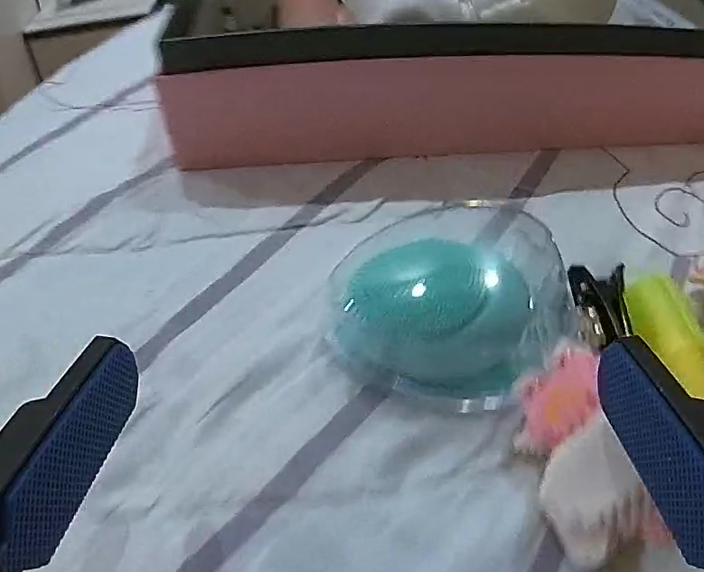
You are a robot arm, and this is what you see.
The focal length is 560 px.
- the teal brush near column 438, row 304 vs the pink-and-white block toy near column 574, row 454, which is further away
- the teal brush
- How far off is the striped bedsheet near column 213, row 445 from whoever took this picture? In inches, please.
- around 5.8 inches
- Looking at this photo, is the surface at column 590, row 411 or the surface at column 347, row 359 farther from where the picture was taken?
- the surface at column 347, row 359
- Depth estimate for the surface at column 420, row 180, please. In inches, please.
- around 8.3 inches
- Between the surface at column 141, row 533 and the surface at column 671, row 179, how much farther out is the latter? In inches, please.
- around 3.0 inches
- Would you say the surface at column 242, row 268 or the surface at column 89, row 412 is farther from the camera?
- the surface at column 242, row 268
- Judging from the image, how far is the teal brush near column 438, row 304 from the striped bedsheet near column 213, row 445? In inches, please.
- around 2.8 inches
